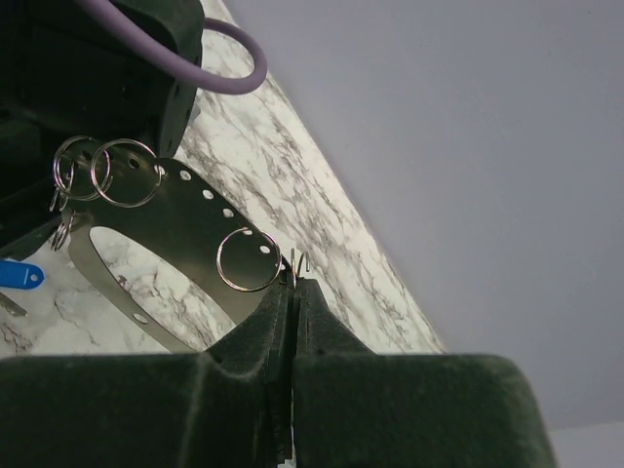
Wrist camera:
**From this vantage point, how far off is the spot at (184, 106), in centimetres?**
approximately 17 cm

**From this vantage point, how far off is the spot at (495, 121), in centimetres?**
approximately 62 cm

**How far away does the spot at (577, 340) sit from the point where this was shot, in centimetres?**
approximately 66 cm

**Length of the straight line joining the spot at (473, 212) and the spot at (551, 32), in centimetres?**
approximately 29 cm

**the spot at (551, 32) vs the spot at (466, 97), which is further away**
the spot at (466, 97)

**Find the depth of the spot at (473, 212). Answer in centimetres.**
approximately 68 cm

**Check: the spot at (213, 243) nearer than 30 cm to camera? Write 1 for yes and 0 for no.**
1

